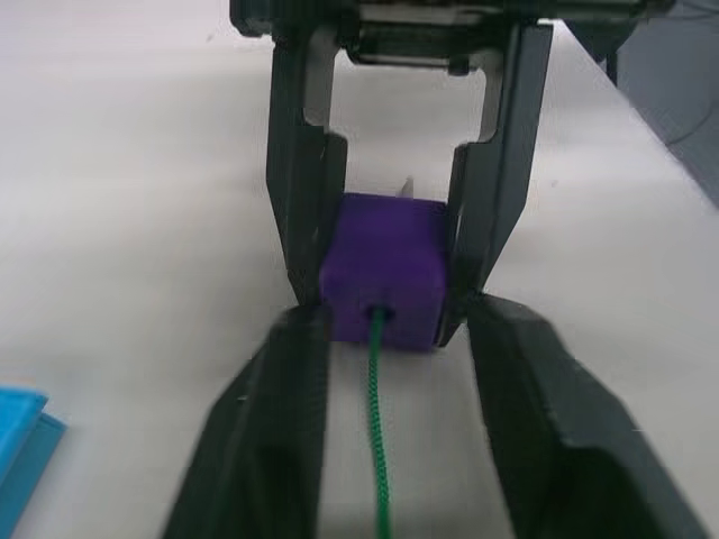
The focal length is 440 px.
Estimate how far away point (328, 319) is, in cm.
8.9
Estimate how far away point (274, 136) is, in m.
0.098
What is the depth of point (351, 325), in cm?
10.7
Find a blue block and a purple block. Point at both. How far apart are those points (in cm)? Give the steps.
Blue block: at (30, 435), depth ≈ 9.0 cm
Purple block: at (385, 257), depth ≈ 9.5 cm
Offset across the image ≈ 8.2 cm
Depth offset = 9.5 - 9.0 = 0.5 cm
Straight-line distance = √(offset across the image² + depth offset²) = √(8.2² + 0.5²) = 8.2 cm
